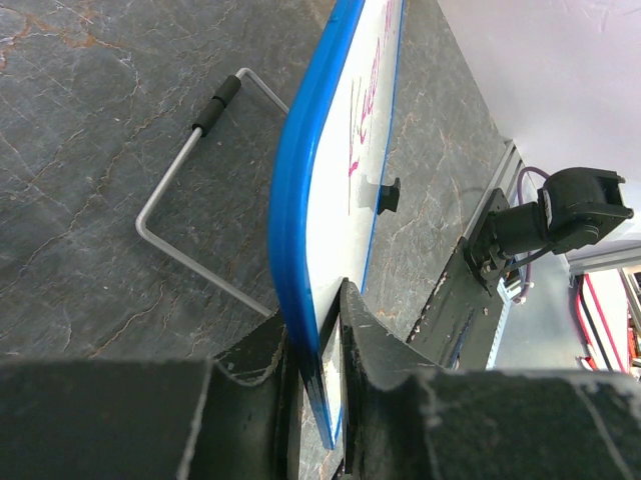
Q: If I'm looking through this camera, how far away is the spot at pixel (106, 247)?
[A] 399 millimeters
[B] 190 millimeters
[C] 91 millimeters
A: B
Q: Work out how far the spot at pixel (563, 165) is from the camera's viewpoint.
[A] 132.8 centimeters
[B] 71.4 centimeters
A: B
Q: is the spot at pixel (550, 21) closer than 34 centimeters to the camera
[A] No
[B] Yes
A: A
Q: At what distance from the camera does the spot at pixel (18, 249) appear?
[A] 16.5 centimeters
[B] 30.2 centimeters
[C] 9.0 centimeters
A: A
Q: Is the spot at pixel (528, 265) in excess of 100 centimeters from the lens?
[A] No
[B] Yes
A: A
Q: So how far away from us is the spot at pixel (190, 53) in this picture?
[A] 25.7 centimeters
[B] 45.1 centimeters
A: A
